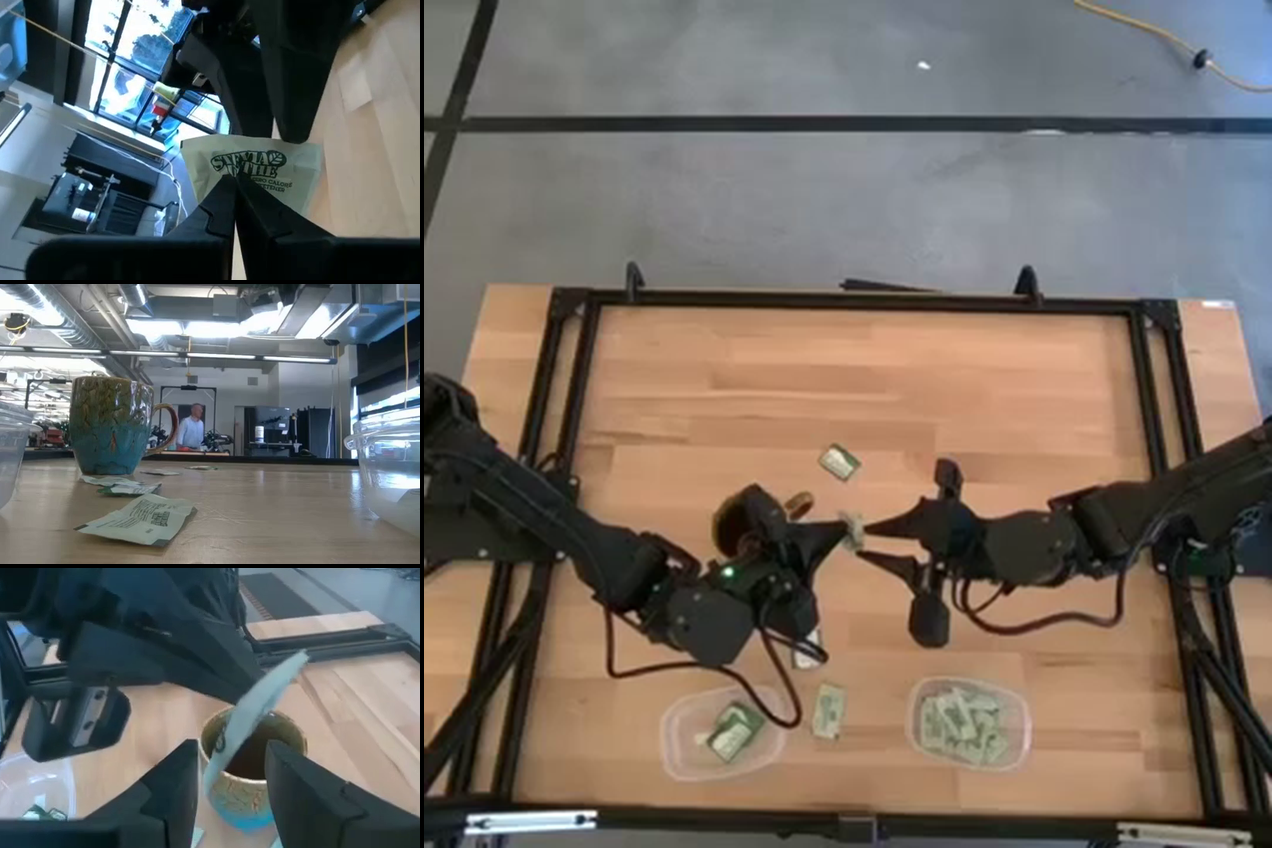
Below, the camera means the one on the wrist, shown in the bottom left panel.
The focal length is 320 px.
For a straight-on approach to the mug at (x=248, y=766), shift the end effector 4 cm right and 13 cm down.
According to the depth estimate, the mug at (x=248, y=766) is 35 cm from the camera.
